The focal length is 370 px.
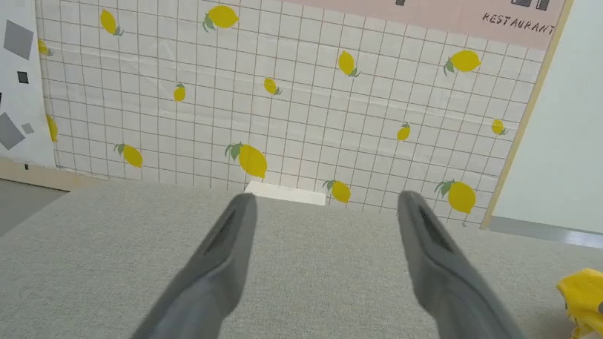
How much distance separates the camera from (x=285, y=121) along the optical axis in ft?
3.11

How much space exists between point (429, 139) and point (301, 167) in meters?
0.34

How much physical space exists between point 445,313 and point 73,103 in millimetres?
1129

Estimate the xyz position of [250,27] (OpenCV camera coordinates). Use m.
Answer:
(-0.122, -0.338, 0.871)

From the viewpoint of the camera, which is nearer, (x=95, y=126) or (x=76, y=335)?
(x=76, y=335)

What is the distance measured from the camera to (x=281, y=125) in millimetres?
955

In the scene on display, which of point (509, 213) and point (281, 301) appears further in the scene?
point (509, 213)

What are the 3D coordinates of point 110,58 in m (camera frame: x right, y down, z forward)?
(-0.483, -0.280, 0.926)

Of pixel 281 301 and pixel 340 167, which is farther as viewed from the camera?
pixel 340 167

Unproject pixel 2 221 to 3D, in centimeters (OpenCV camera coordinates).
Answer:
(-78.5, 13.6, 94.5)

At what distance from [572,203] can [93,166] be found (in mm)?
1504

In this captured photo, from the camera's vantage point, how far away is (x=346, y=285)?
33.4cm

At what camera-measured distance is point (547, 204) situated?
1.16 m

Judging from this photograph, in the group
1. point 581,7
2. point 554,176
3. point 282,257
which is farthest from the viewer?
point 554,176

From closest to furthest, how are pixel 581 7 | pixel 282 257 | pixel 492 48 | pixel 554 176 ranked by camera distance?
pixel 282 257, pixel 492 48, pixel 581 7, pixel 554 176

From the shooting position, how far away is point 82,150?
1035 mm

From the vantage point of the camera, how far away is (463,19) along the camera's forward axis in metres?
0.82

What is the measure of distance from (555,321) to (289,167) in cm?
74.5

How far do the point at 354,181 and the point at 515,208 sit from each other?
60.0 cm

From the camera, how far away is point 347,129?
0.94 m

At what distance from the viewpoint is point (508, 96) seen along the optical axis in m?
0.88

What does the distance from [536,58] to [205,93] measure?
812 mm

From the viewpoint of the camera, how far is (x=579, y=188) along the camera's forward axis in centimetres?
112.8
